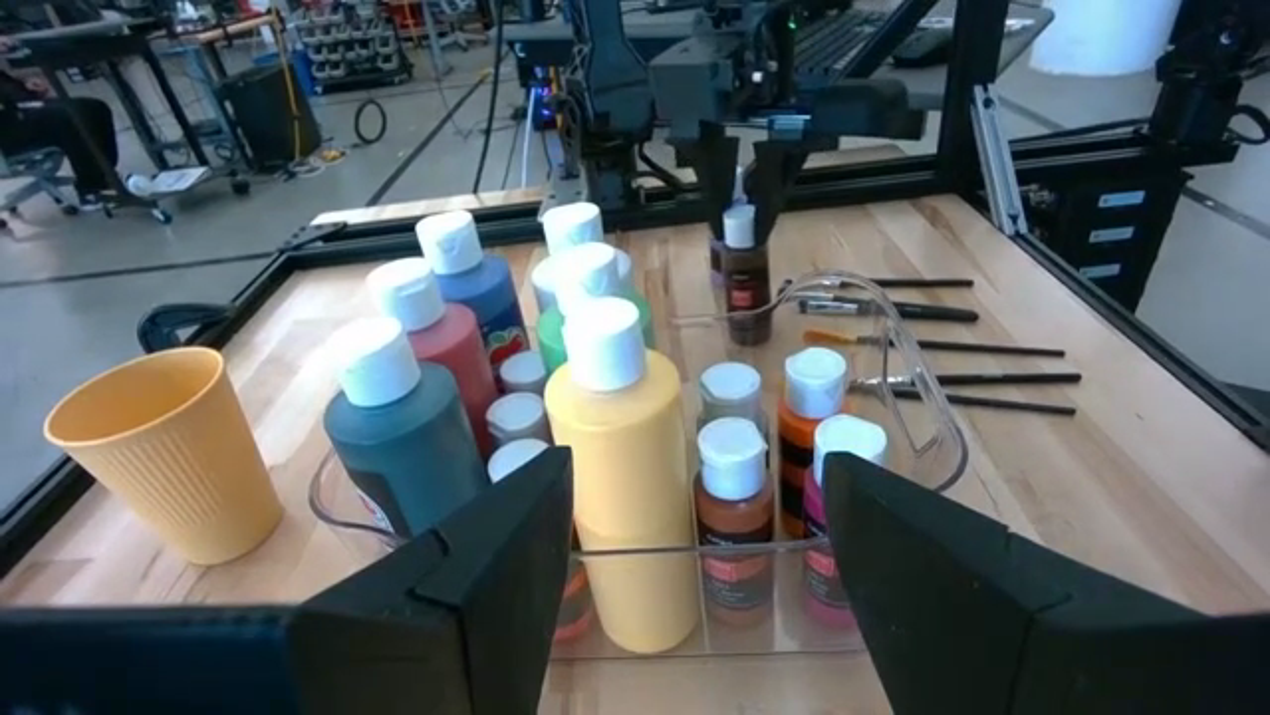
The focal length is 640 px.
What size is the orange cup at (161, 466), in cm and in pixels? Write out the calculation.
Real size ≈ 12.1 cm
Endpoints: (121, 364), (201, 565)
Apparent size = √((201 - 121)² + (565 - 364)²) = 216 px
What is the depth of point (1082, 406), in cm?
39.2
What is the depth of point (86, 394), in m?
0.334
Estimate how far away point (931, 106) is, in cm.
77.9
